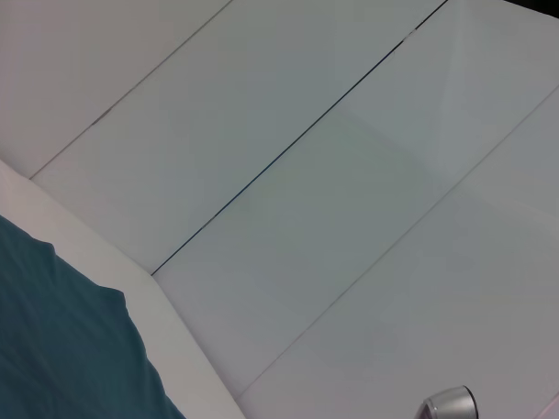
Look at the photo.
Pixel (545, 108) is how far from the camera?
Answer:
1088 millimeters from the camera.
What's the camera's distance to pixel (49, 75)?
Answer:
Estimated at 941 millimeters.
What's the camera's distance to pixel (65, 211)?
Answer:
1047 millimeters from the camera.
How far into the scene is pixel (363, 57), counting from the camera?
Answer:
Close to 1301 millimeters.
